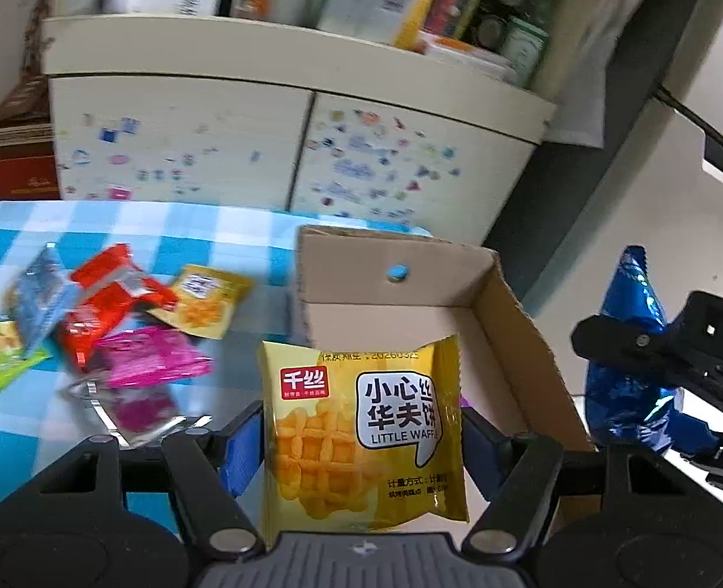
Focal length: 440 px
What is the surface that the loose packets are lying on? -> A blue and white checked cloth
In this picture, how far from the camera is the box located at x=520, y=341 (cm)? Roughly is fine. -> 36 cm
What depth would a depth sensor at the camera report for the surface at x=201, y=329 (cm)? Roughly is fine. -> 32 cm
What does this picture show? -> A black gripper holds a yellow waffle snack packet in front of an open cardboard box, with other colourful packets lying on a checked cloth to the left.
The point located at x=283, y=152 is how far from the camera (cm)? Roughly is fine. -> 43 cm
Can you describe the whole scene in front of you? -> My black gripper is holding a yellow packet labelled 'Little Waffle' by an open cardboard box, and several colourful wrapped snacks lie to the left on a blue and white checked cloth. Another black gripper holds a shiny blue packet at the right. Behind the table is a cream unit dotted with small stickers, with assorted items on top of it.
